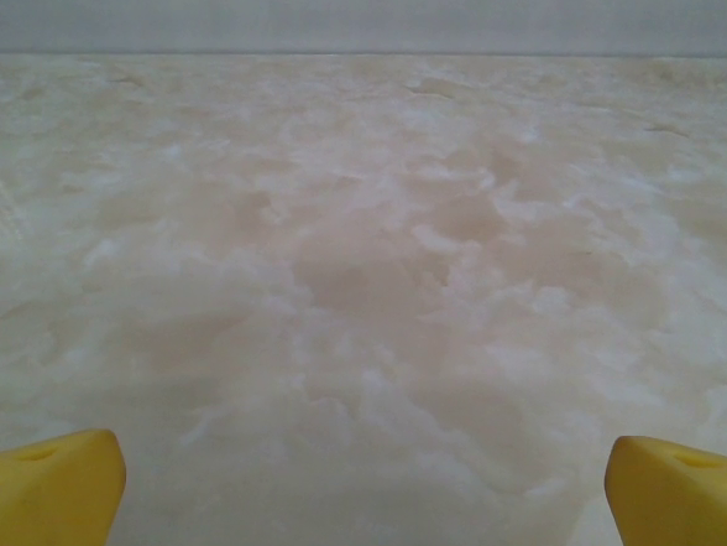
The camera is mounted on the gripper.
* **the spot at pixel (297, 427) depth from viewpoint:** 16.9 centimeters
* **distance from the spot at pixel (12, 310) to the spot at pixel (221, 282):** 8.5 centimeters
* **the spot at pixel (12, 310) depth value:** 19.9 centimeters
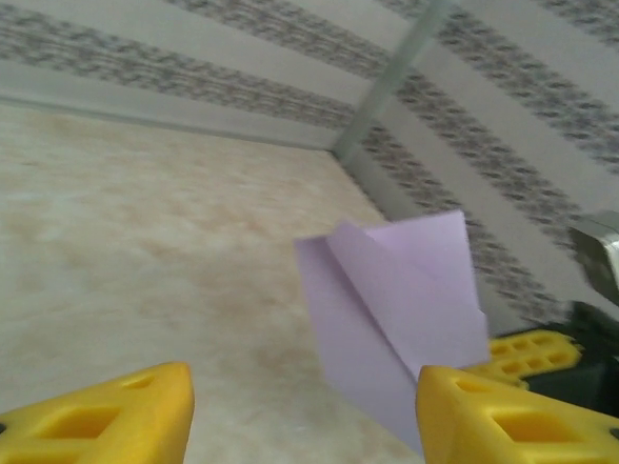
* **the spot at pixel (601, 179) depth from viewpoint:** 65.3 centimeters
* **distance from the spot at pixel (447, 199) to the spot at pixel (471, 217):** 6.0 centimeters
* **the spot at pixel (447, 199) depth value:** 83.2 centimeters
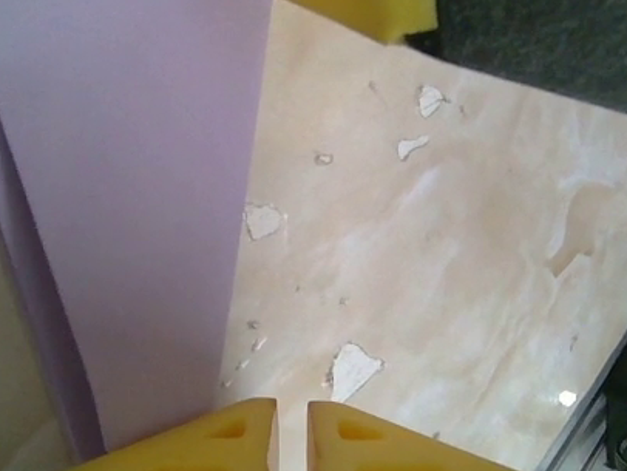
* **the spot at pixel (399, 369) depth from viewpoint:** 13.7 centimeters
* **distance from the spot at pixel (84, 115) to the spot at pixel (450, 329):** 10.5 centimeters
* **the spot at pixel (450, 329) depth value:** 14.9 centimeters
